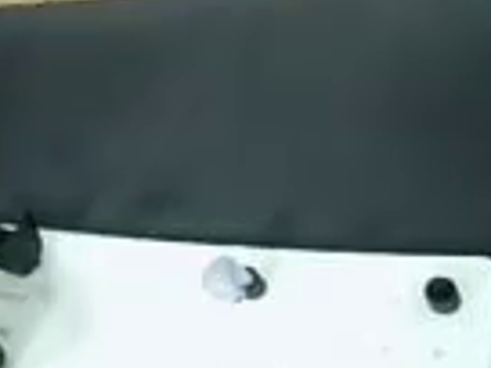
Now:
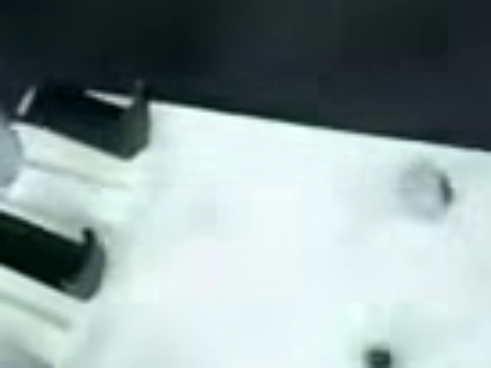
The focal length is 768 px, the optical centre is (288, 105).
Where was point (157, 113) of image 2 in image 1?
[46, 237]
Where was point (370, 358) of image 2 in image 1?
out of view
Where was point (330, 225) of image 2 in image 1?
[174, 316]
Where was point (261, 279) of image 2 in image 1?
[121, 361]
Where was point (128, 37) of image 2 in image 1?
[37, 174]
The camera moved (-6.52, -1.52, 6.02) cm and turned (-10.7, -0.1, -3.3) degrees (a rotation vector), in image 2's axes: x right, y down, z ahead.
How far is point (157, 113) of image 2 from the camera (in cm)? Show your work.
In image 1: (46, 237)
Lens distortion: too large to triangulate
Estimated depth ≈ 31.8 cm
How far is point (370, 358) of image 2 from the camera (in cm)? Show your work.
In image 1: out of view, so can't triangulate
Estimated depth ≈ 22.4 cm
